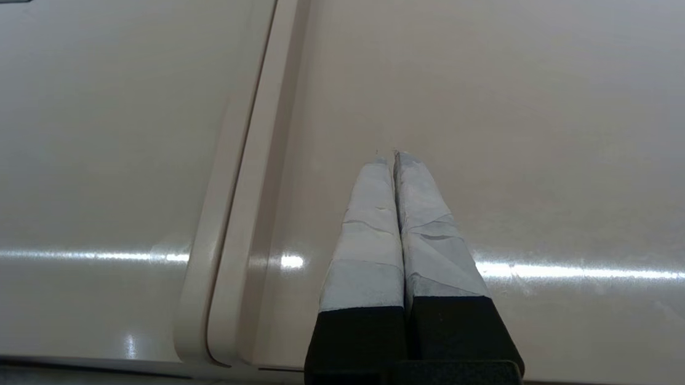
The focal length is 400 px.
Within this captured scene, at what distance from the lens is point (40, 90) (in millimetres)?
308

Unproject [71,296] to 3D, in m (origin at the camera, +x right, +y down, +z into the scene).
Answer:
(-0.153, 0.059, 0.230)

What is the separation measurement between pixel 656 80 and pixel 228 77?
293 millimetres

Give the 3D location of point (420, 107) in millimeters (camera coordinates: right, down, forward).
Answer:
(52, -57, 267)

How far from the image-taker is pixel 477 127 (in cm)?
25.5

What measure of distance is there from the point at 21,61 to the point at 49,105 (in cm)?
6.3

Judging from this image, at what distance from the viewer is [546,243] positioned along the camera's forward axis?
0.704 ft

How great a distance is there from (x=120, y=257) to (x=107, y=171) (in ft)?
0.211

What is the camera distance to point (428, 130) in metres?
0.259

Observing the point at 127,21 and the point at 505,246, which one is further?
the point at 127,21

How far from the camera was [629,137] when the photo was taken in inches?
9.40

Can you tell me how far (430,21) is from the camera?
30.0cm

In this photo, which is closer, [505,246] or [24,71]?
[505,246]

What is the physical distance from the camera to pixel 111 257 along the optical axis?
9.36 inches

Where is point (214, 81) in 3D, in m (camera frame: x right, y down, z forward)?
(-0.093, -0.081, 0.294)

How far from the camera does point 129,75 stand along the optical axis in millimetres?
305

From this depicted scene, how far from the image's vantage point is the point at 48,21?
34.5cm

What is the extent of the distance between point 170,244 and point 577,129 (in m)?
0.259

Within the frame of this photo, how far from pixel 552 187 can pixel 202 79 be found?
248 millimetres

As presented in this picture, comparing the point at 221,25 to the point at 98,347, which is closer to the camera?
the point at 98,347
